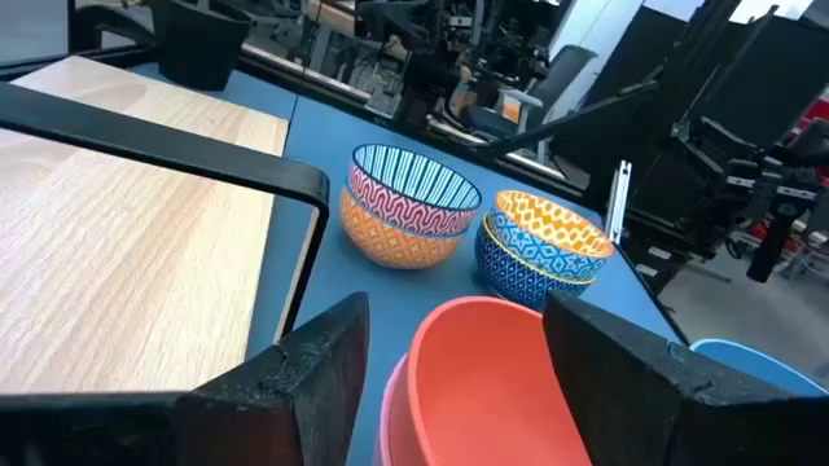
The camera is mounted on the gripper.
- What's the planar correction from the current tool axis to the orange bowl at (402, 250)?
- Left 2.4 centimetres, then down 7.2 centimetres
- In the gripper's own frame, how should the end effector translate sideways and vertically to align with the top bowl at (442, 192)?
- Right 1.3 centimetres, then down 4.6 centimetres
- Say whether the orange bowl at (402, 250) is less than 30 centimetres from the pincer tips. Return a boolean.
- True
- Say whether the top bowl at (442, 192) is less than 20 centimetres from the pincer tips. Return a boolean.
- False
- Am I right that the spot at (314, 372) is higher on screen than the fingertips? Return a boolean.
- False
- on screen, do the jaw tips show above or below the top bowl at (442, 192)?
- Below
